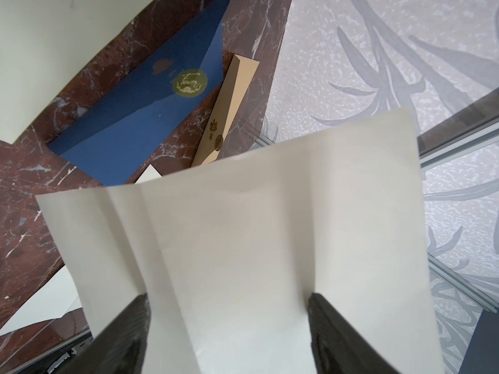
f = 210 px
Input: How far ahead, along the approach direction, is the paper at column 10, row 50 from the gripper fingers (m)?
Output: 0.076 m
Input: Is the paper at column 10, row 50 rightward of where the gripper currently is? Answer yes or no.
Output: no
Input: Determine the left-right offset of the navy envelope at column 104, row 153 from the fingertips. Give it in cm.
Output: left: 12.9 cm
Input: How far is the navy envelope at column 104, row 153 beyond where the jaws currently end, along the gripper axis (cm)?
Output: 14.6 cm
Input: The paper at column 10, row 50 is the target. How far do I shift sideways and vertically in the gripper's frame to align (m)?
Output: left: 0.123 m, up: 0.099 m
